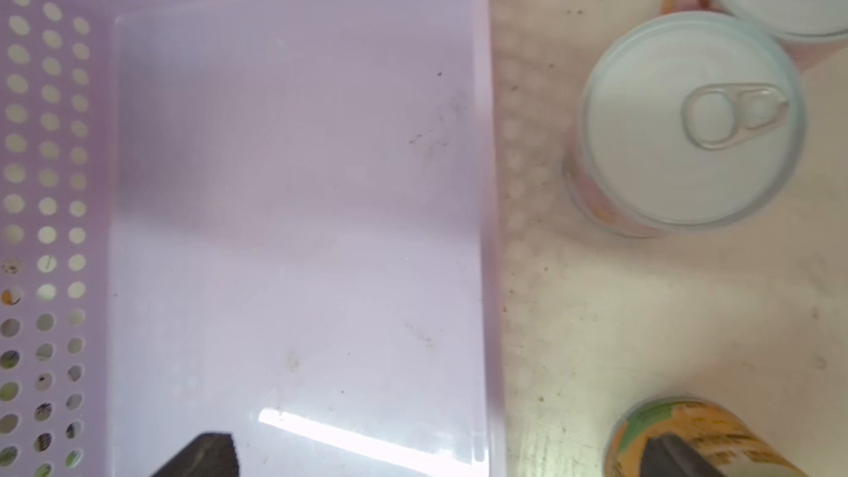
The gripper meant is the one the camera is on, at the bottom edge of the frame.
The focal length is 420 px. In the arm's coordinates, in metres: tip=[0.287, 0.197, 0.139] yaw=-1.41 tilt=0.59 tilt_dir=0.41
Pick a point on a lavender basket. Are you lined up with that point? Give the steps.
Lavender basket: at (209, 219)
Where the gripper would land: (488, 351)
Offset right in the image ≈ -0.169 m
Offset up in the image ≈ 0.066 m
Image right, in the arm's axes = (cos(yaw), sin(yaw)) = (cos(-1.41), sin(-1.41)) = (0.160, -0.987)
Image up, in the arm's axes = (-sin(yaw), cos(yaw)) = (0.987, 0.160)
Move = offset right * image right + offset up * image up = -0.169 * (0.160, -0.987) + 0.066 * (0.987, 0.160) = (0.038, 0.177) m
Target = tip + move = (0.287, 0.197) + (0.038, 0.177) = (0.325, 0.374) m
Length of the move = sqrt(0.038^2 + 0.177^2) = 0.181 m
Lined up (within 0.02 m)? 0.181 >= 0.02, so no
